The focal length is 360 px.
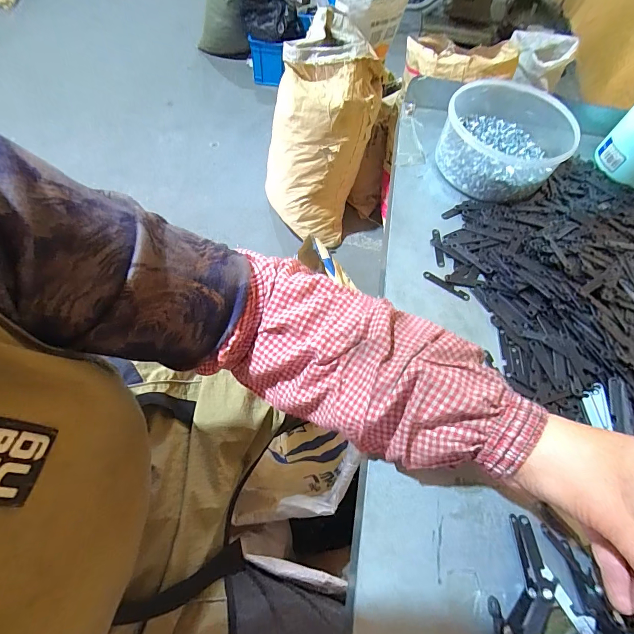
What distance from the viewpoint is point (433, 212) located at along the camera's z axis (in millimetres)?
425

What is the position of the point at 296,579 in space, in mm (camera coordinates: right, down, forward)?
(-27, 351, 478)

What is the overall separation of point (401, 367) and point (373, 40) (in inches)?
60.00

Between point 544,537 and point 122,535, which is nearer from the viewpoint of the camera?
point 122,535

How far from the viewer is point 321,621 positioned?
1.382 feet

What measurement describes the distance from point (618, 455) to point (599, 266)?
245 mm

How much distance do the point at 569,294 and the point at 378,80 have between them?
106.2 centimetres

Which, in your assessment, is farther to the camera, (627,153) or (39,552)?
(627,153)

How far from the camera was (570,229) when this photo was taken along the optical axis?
0.401 meters

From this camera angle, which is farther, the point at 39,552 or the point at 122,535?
the point at 122,535

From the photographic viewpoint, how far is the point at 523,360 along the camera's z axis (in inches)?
13.26

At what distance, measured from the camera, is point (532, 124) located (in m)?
0.479

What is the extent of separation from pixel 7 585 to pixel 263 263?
23.8 centimetres

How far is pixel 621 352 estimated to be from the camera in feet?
1.063

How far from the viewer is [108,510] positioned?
0.235 meters

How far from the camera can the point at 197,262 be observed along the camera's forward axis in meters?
0.244

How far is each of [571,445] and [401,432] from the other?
101 mm

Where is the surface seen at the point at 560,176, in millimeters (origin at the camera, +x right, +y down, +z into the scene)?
(321, -185, 466)

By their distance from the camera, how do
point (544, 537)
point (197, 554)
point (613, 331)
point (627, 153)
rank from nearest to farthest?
point (544, 537) < point (613, 331) < point (197, 554) < point (627, 153)

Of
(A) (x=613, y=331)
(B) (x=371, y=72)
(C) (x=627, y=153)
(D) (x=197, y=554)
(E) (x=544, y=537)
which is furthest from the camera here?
(B) (x=371, y=72)

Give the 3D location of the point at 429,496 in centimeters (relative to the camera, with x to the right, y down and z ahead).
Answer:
(8.9, 14.2, 28.2)

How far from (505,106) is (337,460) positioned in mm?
691

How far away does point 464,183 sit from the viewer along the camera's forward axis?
434 millimetres
